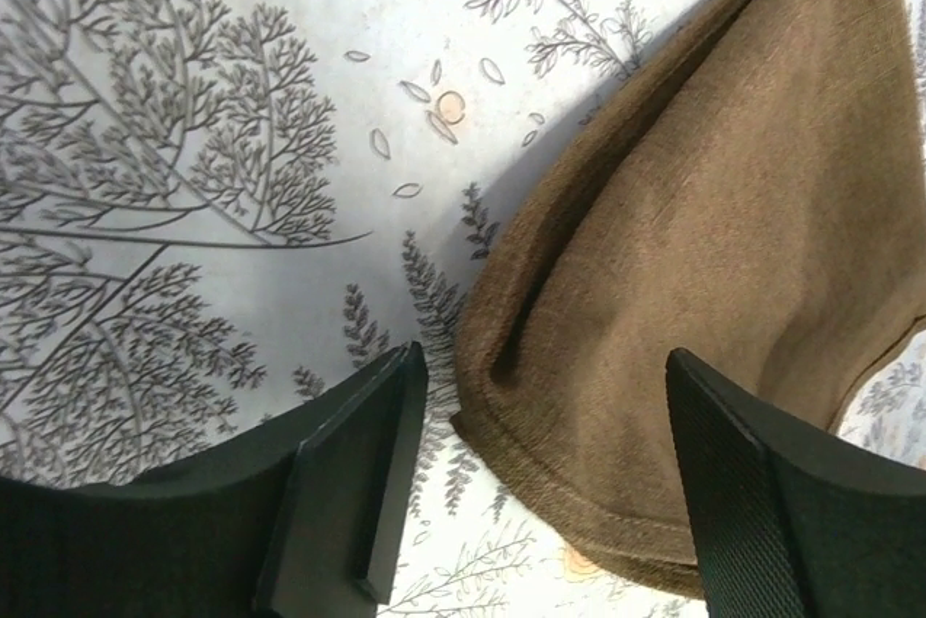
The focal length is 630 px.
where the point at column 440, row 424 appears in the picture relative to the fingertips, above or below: below
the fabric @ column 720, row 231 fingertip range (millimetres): 89
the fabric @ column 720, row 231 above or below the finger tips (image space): above
